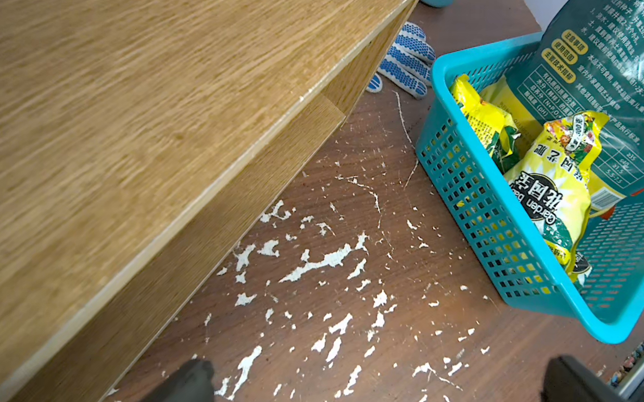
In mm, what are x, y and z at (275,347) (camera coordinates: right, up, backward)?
(-31, -101, -276)

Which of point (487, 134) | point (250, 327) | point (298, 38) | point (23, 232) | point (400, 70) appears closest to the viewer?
point (23, 232)

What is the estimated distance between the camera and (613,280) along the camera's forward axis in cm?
30.0

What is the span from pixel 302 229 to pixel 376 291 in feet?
0.27

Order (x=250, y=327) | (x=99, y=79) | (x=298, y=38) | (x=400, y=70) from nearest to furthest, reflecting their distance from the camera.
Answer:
(x=99, y=79) → (x=298, y=38) → (x=250, y=327) → (x=400, y=70)

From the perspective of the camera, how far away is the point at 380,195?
35.3 centimetres

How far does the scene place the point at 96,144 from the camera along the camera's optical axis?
119mm

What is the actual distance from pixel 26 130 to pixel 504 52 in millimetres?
380

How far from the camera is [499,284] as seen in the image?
0.34 meters

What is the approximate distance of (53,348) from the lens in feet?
0.34

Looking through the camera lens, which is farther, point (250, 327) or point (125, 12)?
point (250, 327)

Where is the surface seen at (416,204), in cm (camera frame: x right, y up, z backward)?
(10.2, -0.3, -36.2)

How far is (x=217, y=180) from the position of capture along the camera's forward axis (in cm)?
12.7

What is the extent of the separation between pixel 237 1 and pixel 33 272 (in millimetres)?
120

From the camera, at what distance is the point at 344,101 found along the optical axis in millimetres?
343

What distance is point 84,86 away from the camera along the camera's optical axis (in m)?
0.12

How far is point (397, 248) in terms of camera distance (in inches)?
13.21

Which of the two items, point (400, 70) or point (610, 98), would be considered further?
point (400, 70)

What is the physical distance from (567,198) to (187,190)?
0.30 metres

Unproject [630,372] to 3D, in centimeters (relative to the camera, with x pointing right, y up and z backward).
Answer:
(36.4, -19.0, -37.6)

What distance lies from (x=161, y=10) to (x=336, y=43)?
74 mm

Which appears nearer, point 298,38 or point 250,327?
point 298,38

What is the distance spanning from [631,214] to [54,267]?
552 mm
